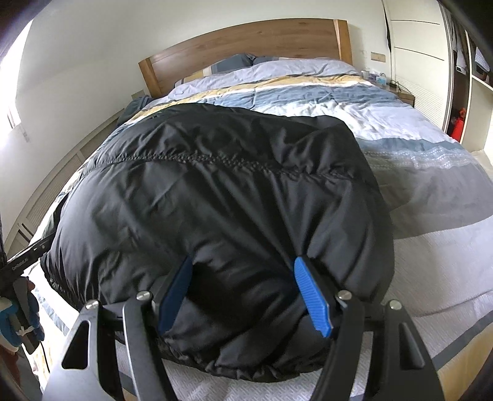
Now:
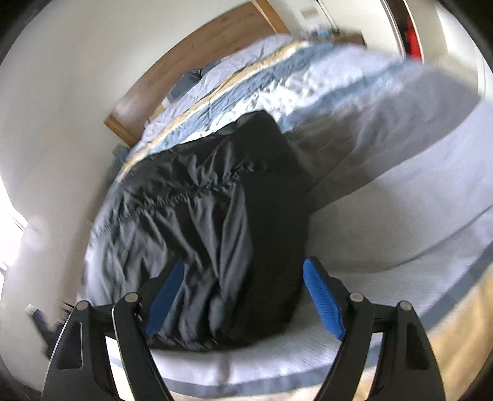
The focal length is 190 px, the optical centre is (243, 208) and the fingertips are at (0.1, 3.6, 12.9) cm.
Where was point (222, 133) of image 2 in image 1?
[303, 123]
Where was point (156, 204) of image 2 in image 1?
[216, 159]
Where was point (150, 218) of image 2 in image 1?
[207, 173]
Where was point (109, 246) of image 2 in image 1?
[117, 184]
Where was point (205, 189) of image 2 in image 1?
[294, 172]
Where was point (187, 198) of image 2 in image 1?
[269, 172]
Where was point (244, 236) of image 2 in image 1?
[372, 246]
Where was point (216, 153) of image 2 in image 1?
[313, 140]
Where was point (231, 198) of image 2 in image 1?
[342, 196]
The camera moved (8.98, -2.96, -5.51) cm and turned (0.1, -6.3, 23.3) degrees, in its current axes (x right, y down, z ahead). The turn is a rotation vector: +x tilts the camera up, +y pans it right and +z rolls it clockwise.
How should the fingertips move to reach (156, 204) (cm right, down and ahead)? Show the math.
Same point in image 1: (216, 159)
Lens distortion: too large to triangulate
Depth ≈ 22.3 cm
Right of the camera ≈ -11.1 cm
Down from the camera ≈ -0.5 cm
Offset = (right, down, depth) − fingertips = (-11.1, -0.5, 22.3) − (0.1, 3.6, 12.9) = (-11.2, -4.1, 9.4) cm
Would the fingertips close on that exact spot? no
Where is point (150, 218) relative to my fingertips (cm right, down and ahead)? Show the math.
Same point in image 1: (207, 173)
Lens distortion: too large to triangulate
Depth ≈ 20.9 cm
Right of the camera ≈ -11.2 cm
Down from the camera ≈ 1.2 cm
Offset = (right, down, depth) − fingertips = (-11.2, 1.2, 20.9) − (0.1, 3.6, 12.9) = (-11.3, -2.4, 8.0) cm
Would the fingertips close on that exact spot? no
